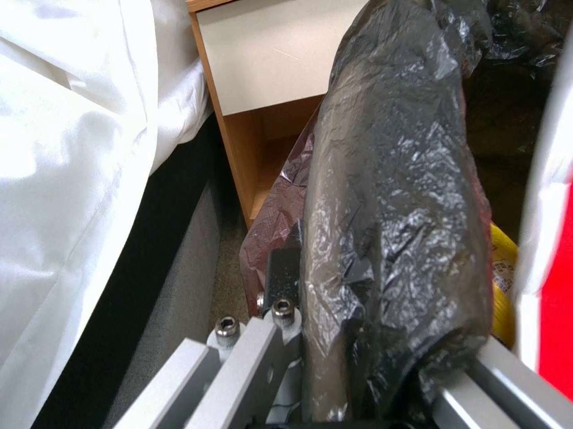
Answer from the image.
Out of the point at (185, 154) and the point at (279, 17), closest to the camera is the point at (279, 17).
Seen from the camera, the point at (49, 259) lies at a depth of 21.4 centimeters.
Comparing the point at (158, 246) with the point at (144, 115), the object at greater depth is the point at (158, 246).
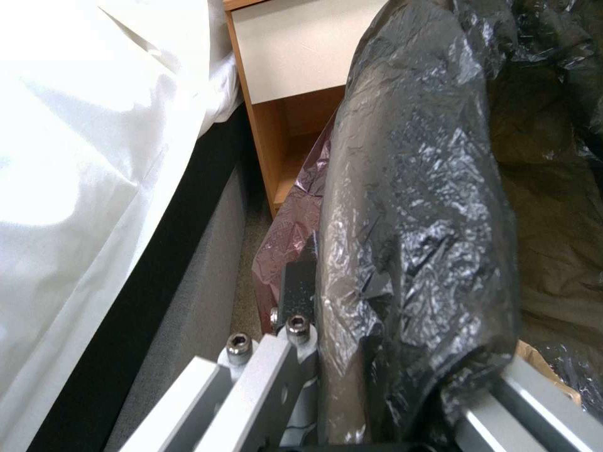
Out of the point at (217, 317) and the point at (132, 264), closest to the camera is the point at (132, 264).
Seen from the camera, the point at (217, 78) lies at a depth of 54.3 centimeters.
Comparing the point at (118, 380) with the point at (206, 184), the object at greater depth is the point at (206, 184).
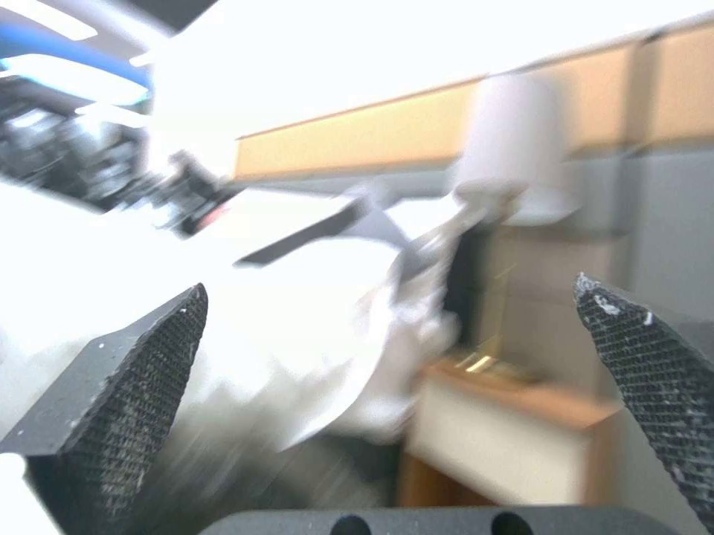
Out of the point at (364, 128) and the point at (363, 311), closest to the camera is the point at (363, 311).
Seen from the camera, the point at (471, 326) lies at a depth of 103.4 centimeters.
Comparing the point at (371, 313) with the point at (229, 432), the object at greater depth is the point at (371, 313).
